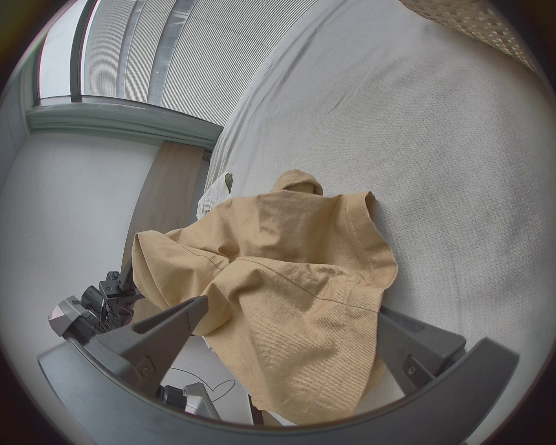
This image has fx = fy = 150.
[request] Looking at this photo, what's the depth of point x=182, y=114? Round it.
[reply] 94 centimeters.
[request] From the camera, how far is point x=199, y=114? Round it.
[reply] The camera is 100 centimeters from point x=199, y=114.
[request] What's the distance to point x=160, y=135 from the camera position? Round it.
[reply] About 97 centimeters from the camera.
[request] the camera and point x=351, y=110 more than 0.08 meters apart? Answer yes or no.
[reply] Yes.
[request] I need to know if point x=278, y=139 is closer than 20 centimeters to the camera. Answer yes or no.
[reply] No.
